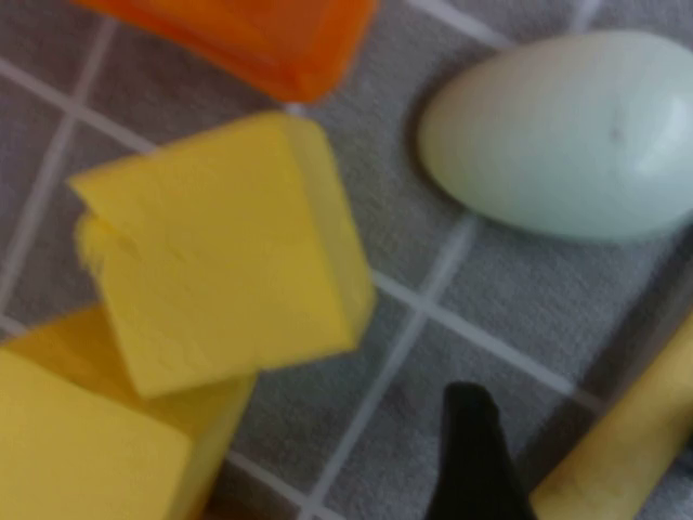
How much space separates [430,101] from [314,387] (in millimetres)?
67

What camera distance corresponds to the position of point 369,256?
140mm

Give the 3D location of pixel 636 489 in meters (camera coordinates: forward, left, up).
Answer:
(0.127, -0.057, -0.042)

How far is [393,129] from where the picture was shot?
13.5cm

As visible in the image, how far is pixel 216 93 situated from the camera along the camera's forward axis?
0.140m

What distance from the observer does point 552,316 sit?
13.5cm

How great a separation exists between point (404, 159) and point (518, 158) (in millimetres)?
25

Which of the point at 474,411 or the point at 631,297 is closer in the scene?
the point at 474,411

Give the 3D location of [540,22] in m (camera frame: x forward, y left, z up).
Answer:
(0.125, -0.038, 0.047)

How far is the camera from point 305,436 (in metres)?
0.149

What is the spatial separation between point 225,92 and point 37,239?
57 mm

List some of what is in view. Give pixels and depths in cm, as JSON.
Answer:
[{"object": "knife", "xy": [628, 443], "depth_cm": 12.6}, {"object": "spoon bowl", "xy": [564, 134], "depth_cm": 11.5}]

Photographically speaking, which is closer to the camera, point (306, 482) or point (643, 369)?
point (643, 369)

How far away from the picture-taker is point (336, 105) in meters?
0.136

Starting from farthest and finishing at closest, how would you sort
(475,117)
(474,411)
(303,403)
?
(303,403) → (475,117) → (474,411)

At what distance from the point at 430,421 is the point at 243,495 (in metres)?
0.048

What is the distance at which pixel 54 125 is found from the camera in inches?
5.80

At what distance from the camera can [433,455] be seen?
0.145 metres
